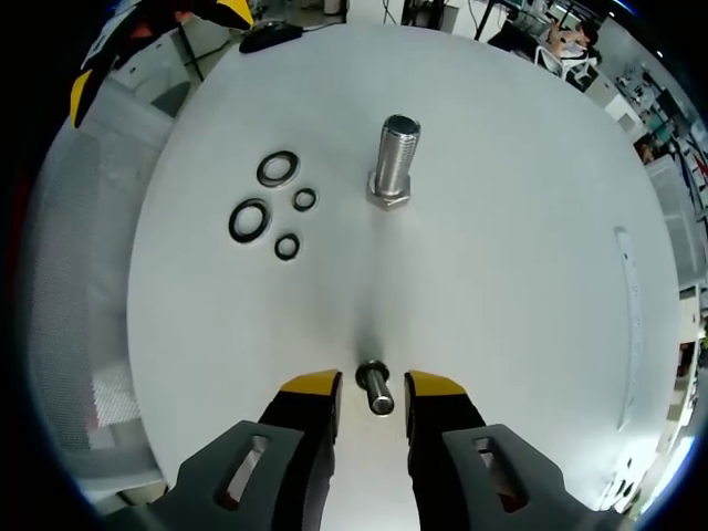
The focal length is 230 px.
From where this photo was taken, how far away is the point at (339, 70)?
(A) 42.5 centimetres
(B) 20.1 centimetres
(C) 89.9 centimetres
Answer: B
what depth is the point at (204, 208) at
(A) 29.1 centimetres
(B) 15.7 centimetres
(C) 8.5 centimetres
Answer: B
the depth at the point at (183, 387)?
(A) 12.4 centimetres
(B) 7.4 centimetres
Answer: A
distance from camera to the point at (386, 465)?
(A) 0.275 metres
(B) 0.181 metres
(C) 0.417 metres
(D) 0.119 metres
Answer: D
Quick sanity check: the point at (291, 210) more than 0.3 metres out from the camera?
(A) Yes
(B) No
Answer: B
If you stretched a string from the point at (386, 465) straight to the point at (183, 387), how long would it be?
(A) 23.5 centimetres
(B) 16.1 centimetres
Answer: B
